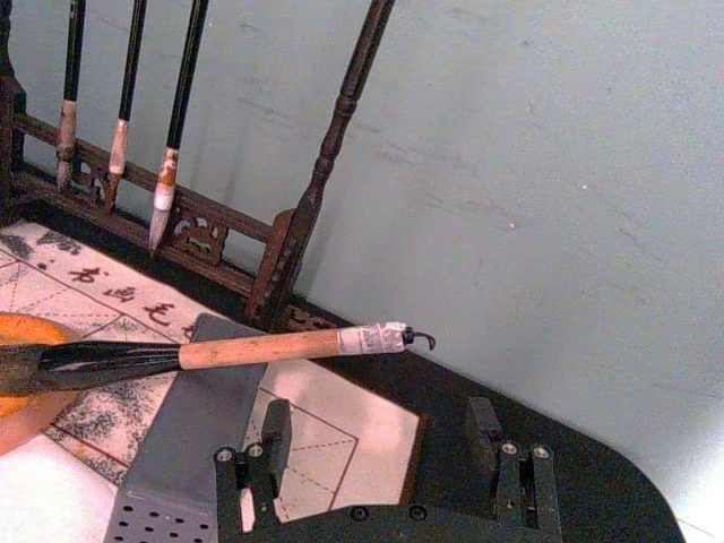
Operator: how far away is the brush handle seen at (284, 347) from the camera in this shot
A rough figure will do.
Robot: I'd say 21cm.
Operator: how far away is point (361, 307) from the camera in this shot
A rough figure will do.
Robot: I'd say 45cm.
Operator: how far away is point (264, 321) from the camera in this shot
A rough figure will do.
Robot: I'd say 32cm.
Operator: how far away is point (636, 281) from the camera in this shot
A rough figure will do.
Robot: I'd say 37cm.
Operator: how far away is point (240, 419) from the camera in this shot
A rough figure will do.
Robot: I'd say 22cm.
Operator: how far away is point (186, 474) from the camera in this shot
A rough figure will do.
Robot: I'd say 19cm.
